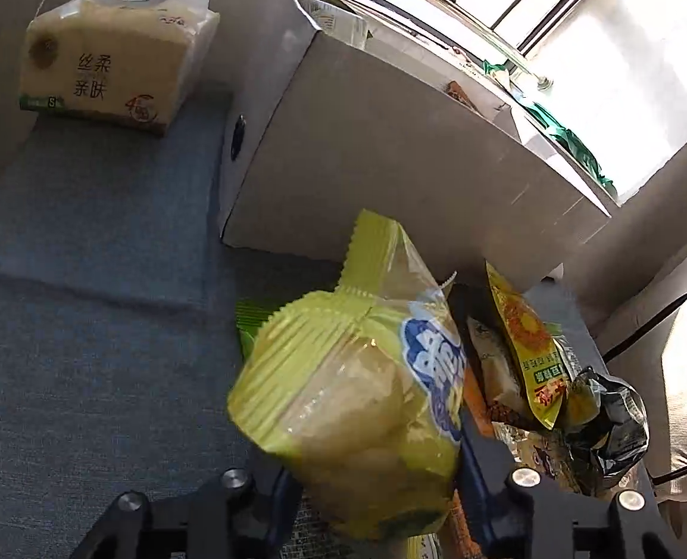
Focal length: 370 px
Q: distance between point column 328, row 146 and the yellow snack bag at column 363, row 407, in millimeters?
132 mm.
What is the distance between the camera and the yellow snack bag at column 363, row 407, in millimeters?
72 mm.
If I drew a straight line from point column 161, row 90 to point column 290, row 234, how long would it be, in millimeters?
135 mm.
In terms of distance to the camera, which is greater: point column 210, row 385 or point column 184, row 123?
Point column 184, row 123.
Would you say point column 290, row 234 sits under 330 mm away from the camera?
Yes.
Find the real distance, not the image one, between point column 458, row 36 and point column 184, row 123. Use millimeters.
873 mm.
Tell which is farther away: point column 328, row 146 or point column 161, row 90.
Point column 161, row 90.
